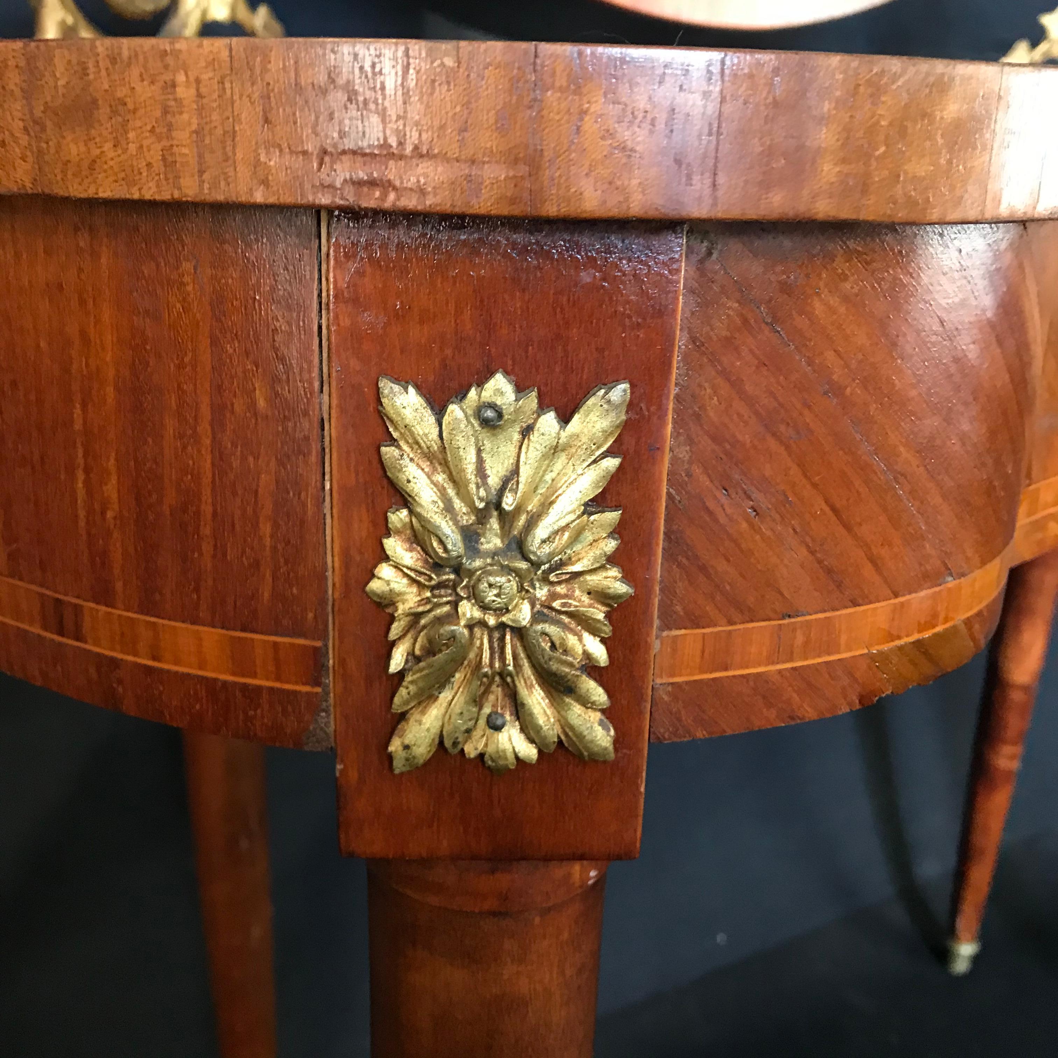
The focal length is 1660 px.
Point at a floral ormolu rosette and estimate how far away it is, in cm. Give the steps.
Pixel: (500, 571)
Endpoints: (497, 771), (500, 371)
Apparent size = √((500 - 497)² + (771 - 371)²) = 400 px
Actual size ≈ 5.7 cm
Distance = focal length × actual size / apparent size = 1660 × 5.7 / 400 = 23.7 cm
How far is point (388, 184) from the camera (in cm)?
21.4
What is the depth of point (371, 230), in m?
0.22
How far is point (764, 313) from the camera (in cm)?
23.4
